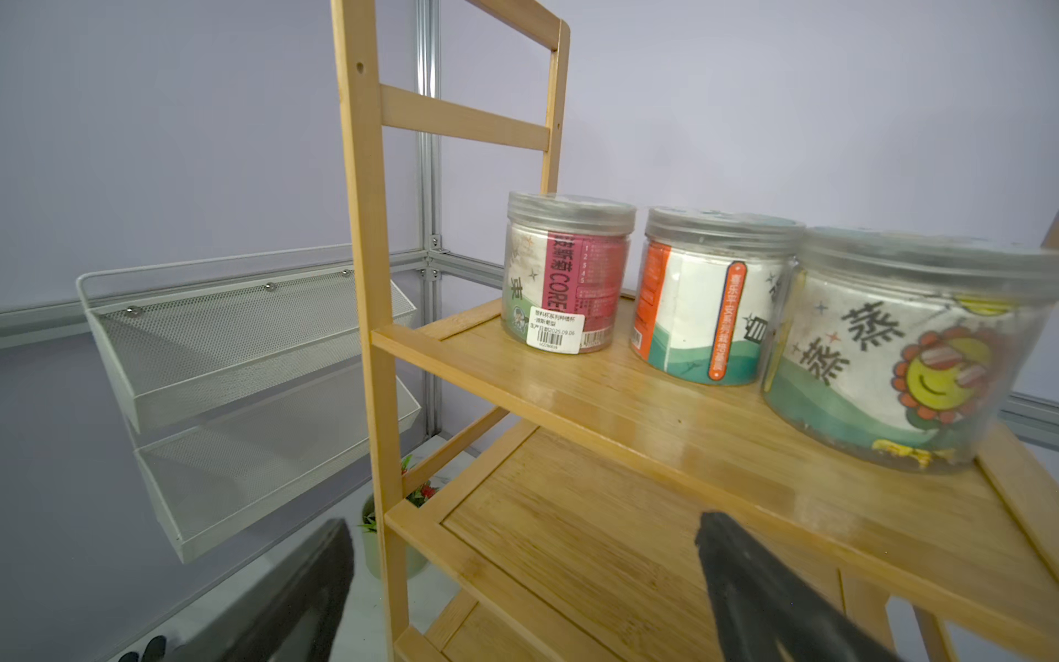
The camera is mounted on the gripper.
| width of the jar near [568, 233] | 75 mm |
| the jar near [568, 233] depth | 211 mm |
